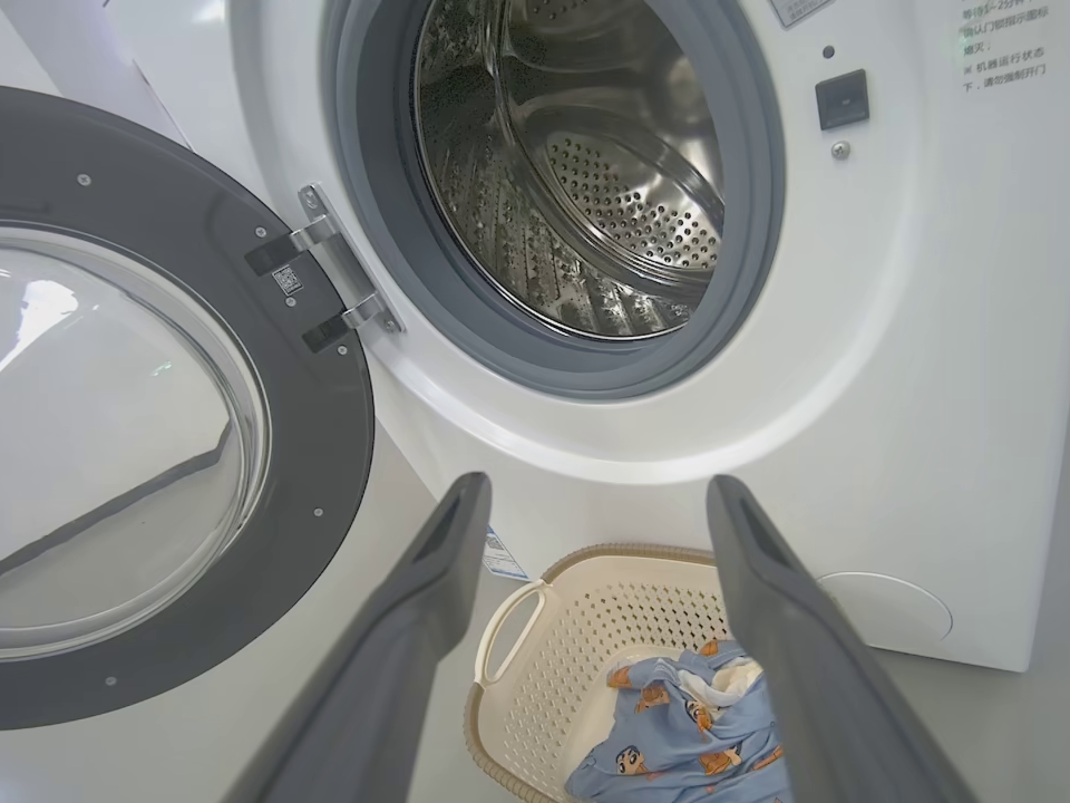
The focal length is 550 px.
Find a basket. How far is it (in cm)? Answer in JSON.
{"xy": [630, 598], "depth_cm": 58.0}
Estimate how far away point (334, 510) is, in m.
0.52
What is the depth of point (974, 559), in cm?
37.8
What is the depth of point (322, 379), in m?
0.49
